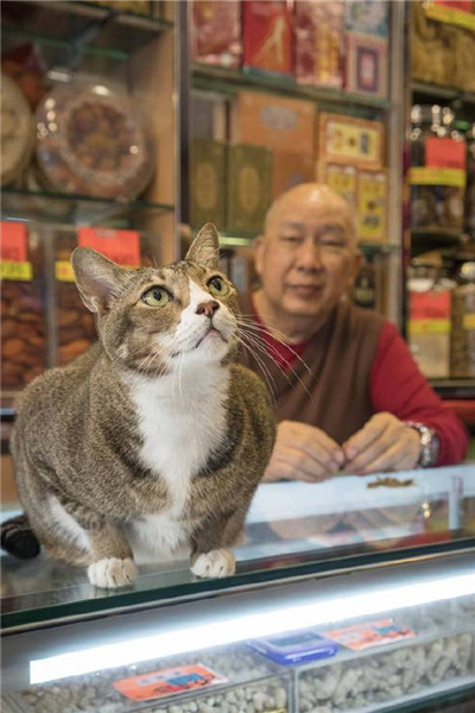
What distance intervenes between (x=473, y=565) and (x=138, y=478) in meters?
0.37

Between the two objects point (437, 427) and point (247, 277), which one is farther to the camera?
point (247, 277)

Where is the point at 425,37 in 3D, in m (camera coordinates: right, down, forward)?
(0.63, -1.07, 2.71)

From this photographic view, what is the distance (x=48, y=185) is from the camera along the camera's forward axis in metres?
2.08

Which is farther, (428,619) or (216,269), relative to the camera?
(428,619)

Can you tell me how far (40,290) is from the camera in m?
2.02

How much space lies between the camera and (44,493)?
28.1 inches

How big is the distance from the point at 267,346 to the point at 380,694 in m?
0.33

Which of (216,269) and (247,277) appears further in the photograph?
(247,277)

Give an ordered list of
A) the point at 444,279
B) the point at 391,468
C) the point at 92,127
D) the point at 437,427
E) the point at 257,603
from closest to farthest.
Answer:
the point at 257,603
the point at 391,468
the point at 437,427
the point at 92,127
the point at 444,279

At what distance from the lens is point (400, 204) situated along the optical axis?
8.66 ft

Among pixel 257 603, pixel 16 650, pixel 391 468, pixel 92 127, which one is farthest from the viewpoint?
pixel 92 127

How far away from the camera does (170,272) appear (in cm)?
62

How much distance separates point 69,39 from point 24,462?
1823 millimetres

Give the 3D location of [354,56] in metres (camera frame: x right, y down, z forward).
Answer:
(0.38, -0.98, 2.62)

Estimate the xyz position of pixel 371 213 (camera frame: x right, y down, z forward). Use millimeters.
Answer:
(435, -466, 2621)

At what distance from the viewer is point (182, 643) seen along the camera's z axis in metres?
0.64

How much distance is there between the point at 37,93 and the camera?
2.09 metres

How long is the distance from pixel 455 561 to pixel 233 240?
175 cm

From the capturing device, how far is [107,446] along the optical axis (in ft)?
2.10

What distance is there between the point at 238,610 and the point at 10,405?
140 cm

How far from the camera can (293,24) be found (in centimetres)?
249

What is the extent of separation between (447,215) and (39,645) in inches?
95.2
